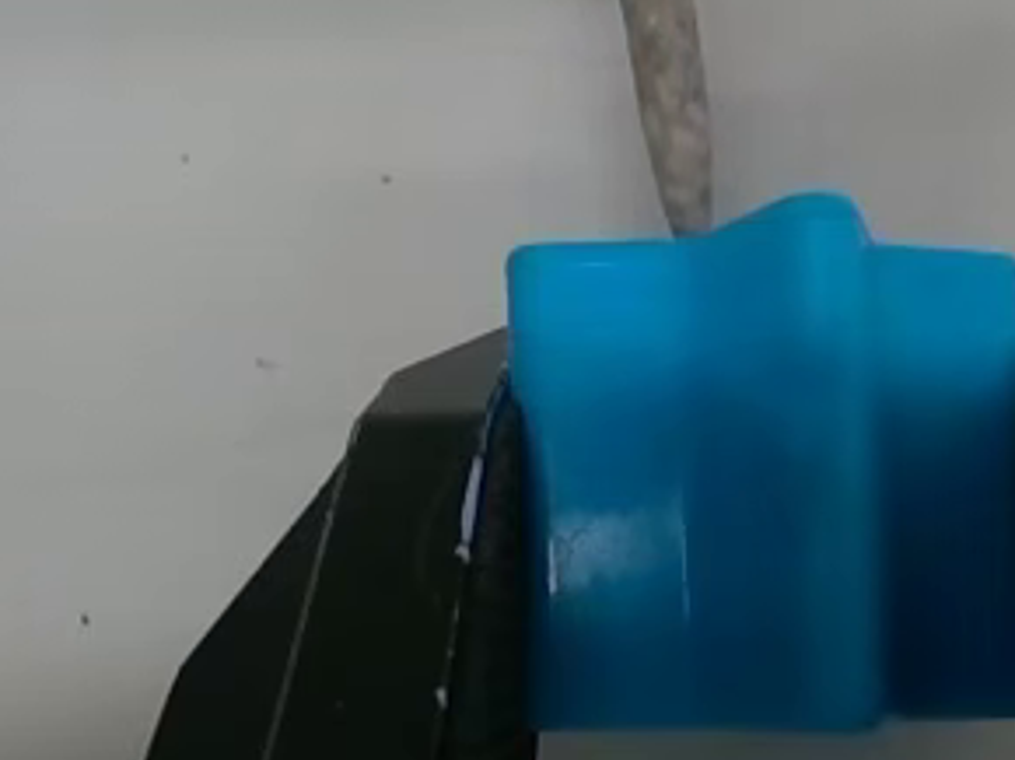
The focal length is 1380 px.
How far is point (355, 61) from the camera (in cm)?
11.0
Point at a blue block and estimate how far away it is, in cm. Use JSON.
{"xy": [768, 488], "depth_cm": 7.6}
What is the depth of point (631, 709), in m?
0.078
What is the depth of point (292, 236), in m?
0.105
